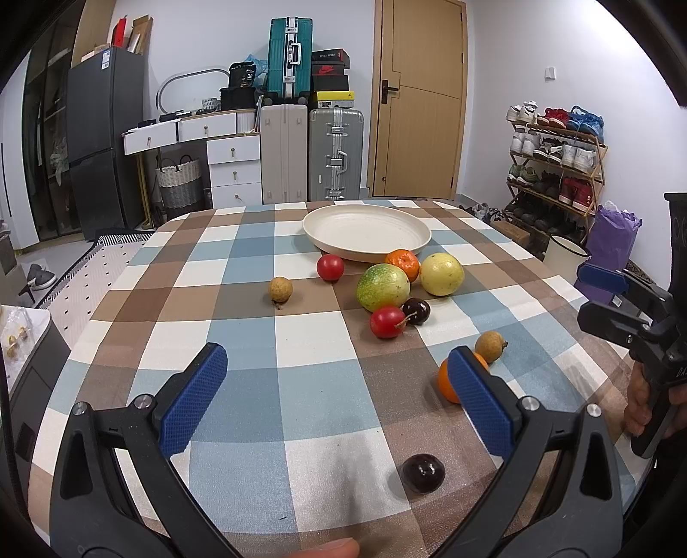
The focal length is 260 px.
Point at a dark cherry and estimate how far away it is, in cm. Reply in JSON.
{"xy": [423, 472], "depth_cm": 10.6}
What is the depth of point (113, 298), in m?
0.248
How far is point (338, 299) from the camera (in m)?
0.278
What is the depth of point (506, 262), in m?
0.368
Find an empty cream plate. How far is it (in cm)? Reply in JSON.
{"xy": [366, 232], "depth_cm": 42.6}
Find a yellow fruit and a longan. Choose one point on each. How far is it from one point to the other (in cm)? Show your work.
Yellow fruit: pixel (441, 274), depth: about 26.0 cm
Longan: pixel (280, 290), depth: about 25.7 cm
Difference in the image plane: about 16.5 cm
Depth difference = 26.0 - 25.7 = 0.3 cm
Straight-line distance = sqrt(difference in the image plane^2 + depth difference^2) = sqrt(16.5^2 + 0.3^2) = 16.5 cm
